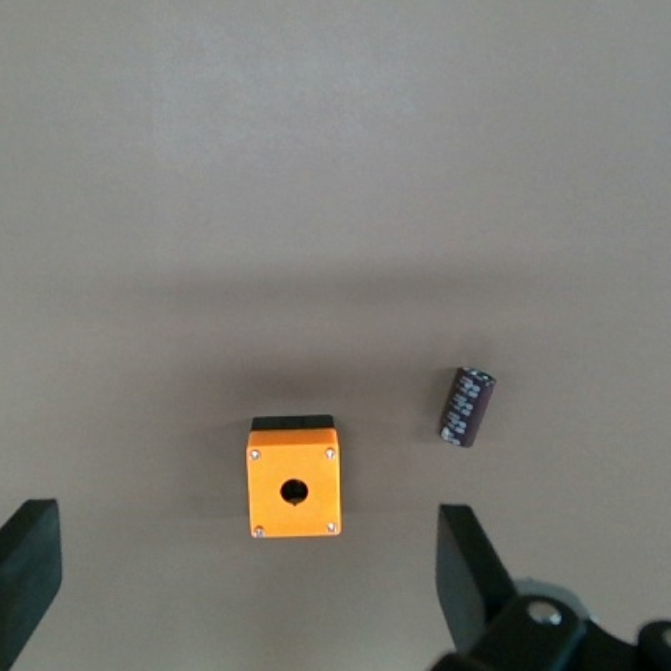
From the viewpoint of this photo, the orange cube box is 0.50 metres away.
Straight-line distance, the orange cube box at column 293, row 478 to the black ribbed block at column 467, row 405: 0.16 metres.
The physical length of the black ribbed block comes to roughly 0.07 metres.
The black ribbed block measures 0.03 metres across.
